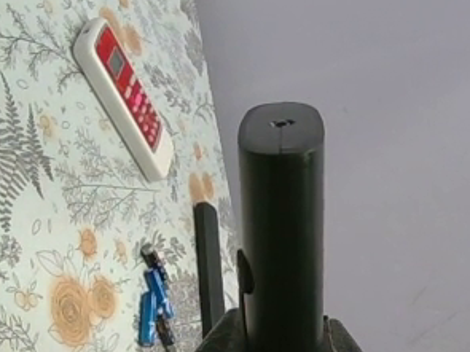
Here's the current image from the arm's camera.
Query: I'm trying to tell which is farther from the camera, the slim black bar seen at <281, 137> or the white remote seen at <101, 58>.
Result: The white remote.
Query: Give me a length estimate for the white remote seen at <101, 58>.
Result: About 0.134 m.
